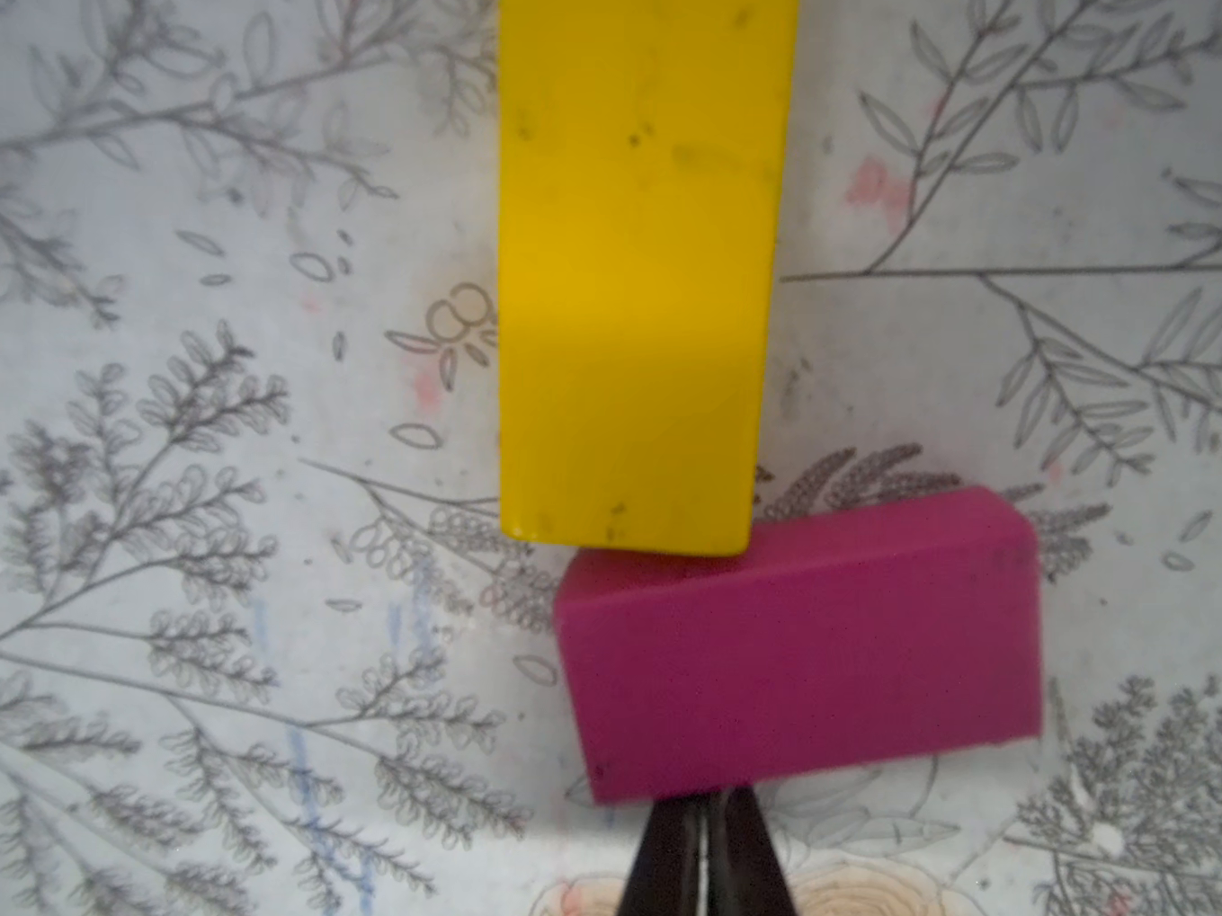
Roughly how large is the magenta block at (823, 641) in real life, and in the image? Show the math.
Real size ≈ 6.0 cm
Edges: (569, 682), (1037, 607)
Size in the image = √((1037 − 569)² + (682 − 607)²) = 474 px
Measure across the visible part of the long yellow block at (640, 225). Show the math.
Real size ≈ 2.9 cm
Edges: (499, 225), (775, 226)
Size in the image = √((775 − 499)² + (226 − 225)²) = 276 px
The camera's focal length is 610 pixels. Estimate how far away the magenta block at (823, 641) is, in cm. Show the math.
Distance = focal length × real size / size in the image = 610 × 6.0 / 474 = 7.7 cm
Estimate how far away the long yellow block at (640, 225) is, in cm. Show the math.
Distance = focal length × real size / size in the image = 610 × 2.9 / 276 = 6.4 cm
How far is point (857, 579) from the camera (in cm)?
7.4
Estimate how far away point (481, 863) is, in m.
0.100
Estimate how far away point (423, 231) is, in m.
0.077
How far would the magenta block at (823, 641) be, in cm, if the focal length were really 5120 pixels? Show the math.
Distance = focal length × real size / size in the image = 5120 × 6.0 / 474 = 64.8 cm
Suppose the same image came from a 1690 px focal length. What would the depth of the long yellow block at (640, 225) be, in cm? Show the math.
Distance = focal length × real size / size in the image = 1690 × 2.9 / 276 = 17.8 cm
